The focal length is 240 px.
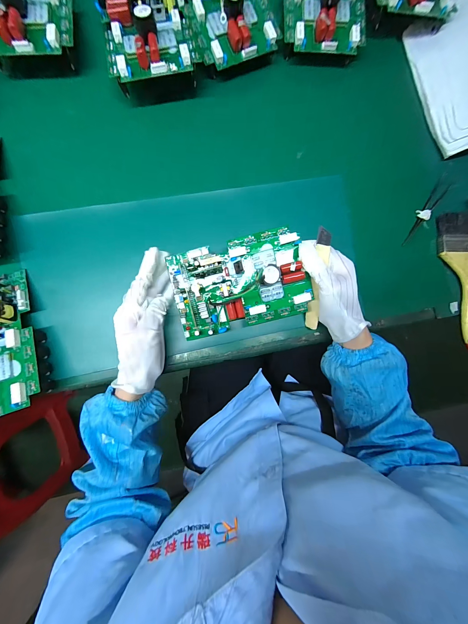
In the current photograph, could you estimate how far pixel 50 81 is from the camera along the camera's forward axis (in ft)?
1.162

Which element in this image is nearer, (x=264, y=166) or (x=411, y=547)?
(x=411, y=547)

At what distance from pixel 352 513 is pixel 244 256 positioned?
0.912 feet

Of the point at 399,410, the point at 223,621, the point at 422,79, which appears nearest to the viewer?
the point at 223,621

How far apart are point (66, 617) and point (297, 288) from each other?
15.16 inches

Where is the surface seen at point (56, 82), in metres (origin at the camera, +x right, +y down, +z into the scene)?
(-0.259, -0.335, 0.356)

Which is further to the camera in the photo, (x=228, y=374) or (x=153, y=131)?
(x=228, y=374)

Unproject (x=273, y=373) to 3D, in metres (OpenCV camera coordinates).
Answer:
(0.083, 0.128, 0.508)

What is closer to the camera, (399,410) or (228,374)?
(399,410)

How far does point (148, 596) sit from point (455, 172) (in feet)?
2.098

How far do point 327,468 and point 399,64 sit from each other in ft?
1.975

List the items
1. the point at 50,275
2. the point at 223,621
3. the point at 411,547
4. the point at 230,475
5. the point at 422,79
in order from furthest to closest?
the point at 422,79 > the point at 50,275 > the point at 230,475 > the point at 411,547 > the point at 223,621

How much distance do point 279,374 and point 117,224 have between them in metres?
0.393

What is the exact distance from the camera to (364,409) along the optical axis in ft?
1.083

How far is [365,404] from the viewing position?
1.067ft

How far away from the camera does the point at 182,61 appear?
30.3cm

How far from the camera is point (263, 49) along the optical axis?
338 millimetres

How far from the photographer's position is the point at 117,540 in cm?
26.9

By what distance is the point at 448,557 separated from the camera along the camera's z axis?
6.31 inches

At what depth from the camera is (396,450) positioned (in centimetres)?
30.2

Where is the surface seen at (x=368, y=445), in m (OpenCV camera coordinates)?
(0.184, 0.182, 0.334)

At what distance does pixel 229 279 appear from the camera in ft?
1.068

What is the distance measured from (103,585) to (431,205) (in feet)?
2.014
